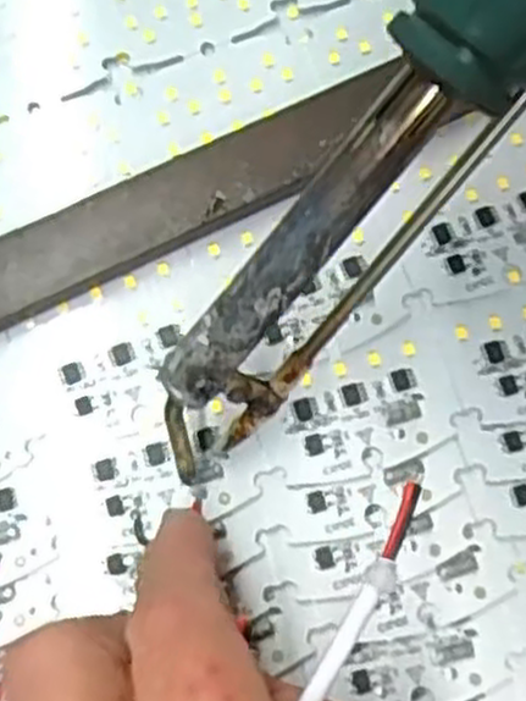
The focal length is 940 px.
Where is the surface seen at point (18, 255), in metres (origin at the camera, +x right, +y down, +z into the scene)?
(-0.061, -0.024, 0.231)

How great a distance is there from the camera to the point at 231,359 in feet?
0.653

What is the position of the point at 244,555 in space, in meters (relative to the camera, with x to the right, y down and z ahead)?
(-0.005, 0.048, 0.232)

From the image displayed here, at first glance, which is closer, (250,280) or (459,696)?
(250,280)

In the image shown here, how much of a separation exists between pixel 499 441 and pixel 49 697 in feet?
0.402

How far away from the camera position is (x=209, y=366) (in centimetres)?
19.9

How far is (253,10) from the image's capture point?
255 mm

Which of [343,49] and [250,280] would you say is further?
[343,49]

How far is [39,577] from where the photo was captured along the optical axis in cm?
23.0

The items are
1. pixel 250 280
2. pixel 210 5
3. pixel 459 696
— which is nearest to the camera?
pixel 250 280

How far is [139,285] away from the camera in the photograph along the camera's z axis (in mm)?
239

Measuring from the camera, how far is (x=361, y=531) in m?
0.234

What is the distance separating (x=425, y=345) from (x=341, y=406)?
27 millimetres

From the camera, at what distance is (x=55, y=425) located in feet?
0.768

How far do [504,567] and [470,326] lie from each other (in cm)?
5.8

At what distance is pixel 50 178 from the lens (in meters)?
0.247

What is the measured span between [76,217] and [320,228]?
0.252 ft

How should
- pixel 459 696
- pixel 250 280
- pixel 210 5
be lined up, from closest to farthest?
pixel 250 280 < pixel 459 696 < pixel 210 5

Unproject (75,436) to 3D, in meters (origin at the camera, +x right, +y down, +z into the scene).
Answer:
(-0.046, 0.020, 0.234)

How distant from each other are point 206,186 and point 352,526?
0.090m

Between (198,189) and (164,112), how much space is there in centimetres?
3.1

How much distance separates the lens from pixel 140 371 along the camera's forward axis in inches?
9.29

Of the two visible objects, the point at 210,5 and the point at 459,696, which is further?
the point at 210,5
